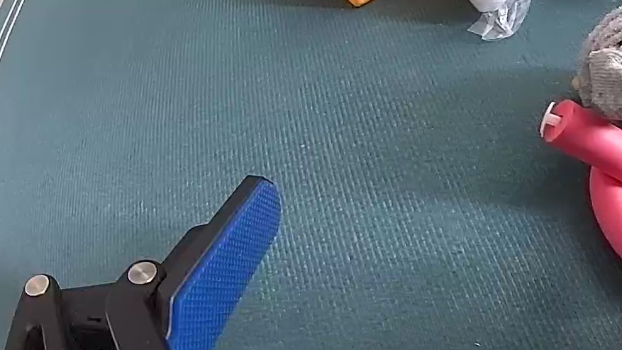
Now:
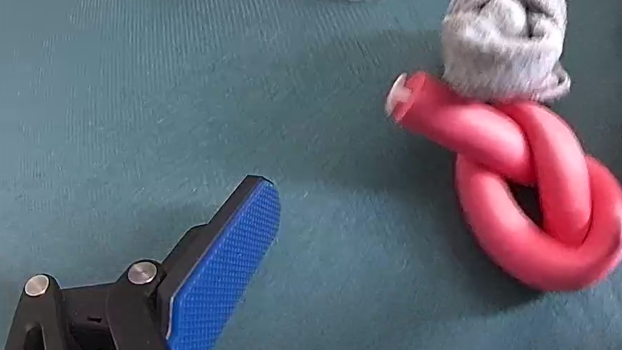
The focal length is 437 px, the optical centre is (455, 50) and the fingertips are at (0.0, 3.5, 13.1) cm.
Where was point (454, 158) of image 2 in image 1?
[588, 176]
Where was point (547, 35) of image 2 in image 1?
out of view
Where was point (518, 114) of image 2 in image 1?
out of view
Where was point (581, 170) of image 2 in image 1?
out of view
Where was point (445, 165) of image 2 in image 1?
[576, 183]
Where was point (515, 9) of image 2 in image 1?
out of view
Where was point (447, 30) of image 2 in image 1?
[593, 64]
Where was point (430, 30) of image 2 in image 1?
[553, 67]
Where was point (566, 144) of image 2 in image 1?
out of view
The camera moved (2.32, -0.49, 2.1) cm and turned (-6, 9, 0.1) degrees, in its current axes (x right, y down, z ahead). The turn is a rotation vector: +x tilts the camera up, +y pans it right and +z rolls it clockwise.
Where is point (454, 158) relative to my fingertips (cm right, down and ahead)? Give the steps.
Same point in image 1: (588, 176)
Lens distortion: too large to triangulate
Depth by eye ≈ 14.2 cm
Right of the camera = (x - centre x) · depth / focal length = (454 - 455) · 14.2 / 437 = 0.0 cm
Down from the camera = (y - centre y) · depth / focal length = (158 - 50) · 14.2 / 437 = 3.5 cm
Offset = (right, down, depth) - fingertips = (0.0, 3.5, 14.2) - (0.0, 3.5, 13.1) = (0.0, 0.0, 1.1) cm
Is that point where the fingertips would close? maybe
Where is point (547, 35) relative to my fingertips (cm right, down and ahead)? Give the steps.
Same point in image 1: out of view, so can't triangulate
Depth by eye ≈ 11.2 cm
Right of the camera = (x - centre x) · depth / focal length = (547 - 455) · 11.2 / 437 = 2.4 cm
Down from the camera = (y - centre y) · depth / focal length = (35 - 50) · 11.2 / 437 = -0.4 cm
Offset = (right, down, depth) - fingertips = (2.4, -0.4, 11.2) - (0.0, 3.5, 13.1) = (2.4, -3.9, -1.9) cm
Is that point where the fingertips would close? no
